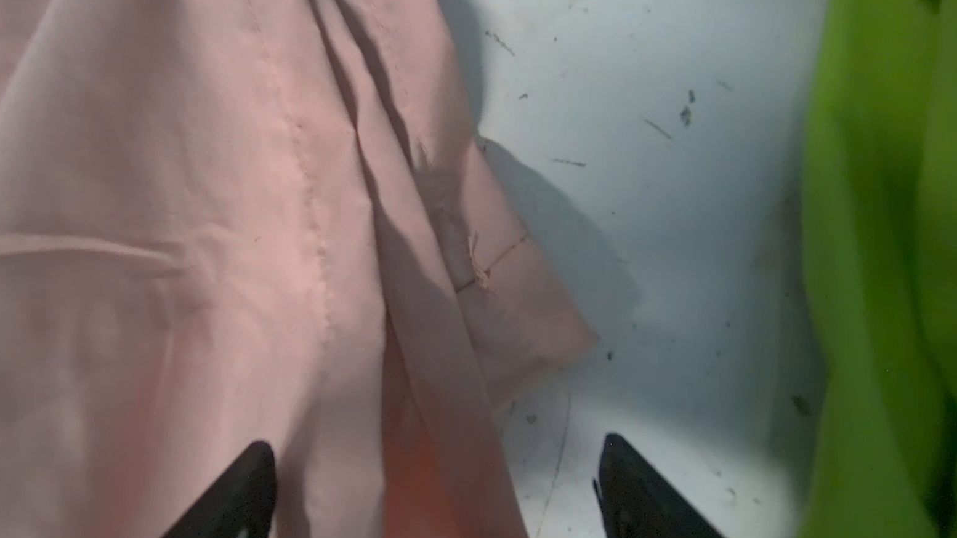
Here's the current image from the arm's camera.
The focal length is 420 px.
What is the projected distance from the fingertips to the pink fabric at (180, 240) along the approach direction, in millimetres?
39 millimetres

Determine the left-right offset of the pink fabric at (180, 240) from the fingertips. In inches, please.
2.6 inches left

